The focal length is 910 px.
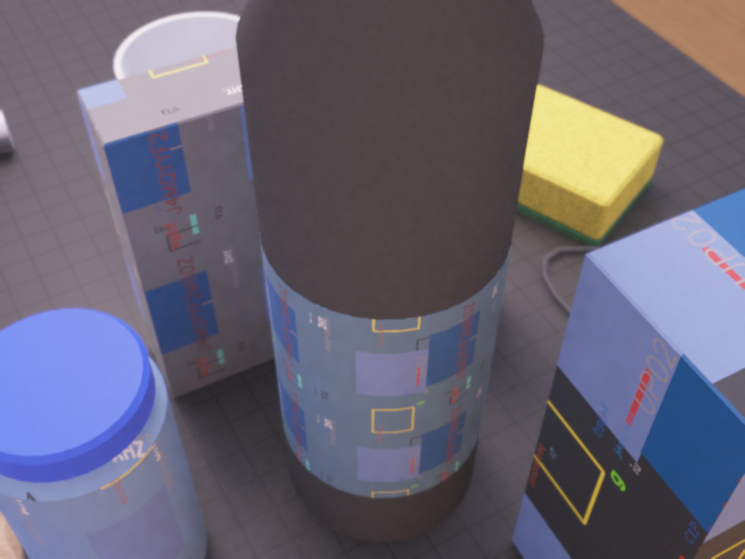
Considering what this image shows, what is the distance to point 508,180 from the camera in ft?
0.885

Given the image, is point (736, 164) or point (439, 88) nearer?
point (439, 88)

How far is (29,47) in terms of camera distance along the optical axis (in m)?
0.659

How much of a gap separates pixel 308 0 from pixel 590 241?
0.331 metres

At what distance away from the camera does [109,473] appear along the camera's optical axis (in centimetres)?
29.9

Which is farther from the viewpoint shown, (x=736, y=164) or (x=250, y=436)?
(x=736, y=164)

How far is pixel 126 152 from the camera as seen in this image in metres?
0.341

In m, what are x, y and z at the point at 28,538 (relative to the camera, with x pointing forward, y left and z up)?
(0.321, 0.121, -0.091)

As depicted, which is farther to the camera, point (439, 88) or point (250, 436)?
point (250, 436)

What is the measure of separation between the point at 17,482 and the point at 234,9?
482mm

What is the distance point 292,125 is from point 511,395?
0.253 metres

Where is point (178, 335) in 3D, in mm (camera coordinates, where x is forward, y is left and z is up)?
(425, 90, -26)

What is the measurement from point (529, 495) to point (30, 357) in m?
0.199

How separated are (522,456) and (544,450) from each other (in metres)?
0.096

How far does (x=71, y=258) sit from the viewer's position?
520mm

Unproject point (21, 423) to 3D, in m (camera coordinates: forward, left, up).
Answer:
(0.290, 0.112, -0.046)

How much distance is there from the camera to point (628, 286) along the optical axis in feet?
0.848

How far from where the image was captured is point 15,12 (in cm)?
68.9

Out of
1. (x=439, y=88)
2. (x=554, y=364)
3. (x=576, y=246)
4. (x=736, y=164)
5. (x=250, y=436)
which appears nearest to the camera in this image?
(x=439, y=88)

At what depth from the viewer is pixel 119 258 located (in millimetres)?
520

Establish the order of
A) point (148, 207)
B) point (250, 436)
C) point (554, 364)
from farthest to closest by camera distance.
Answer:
1. point (554, 364)
2. point (250, 436)
3. point (148, 207)

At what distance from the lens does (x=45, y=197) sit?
0.553 m

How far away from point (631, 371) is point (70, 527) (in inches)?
7.51
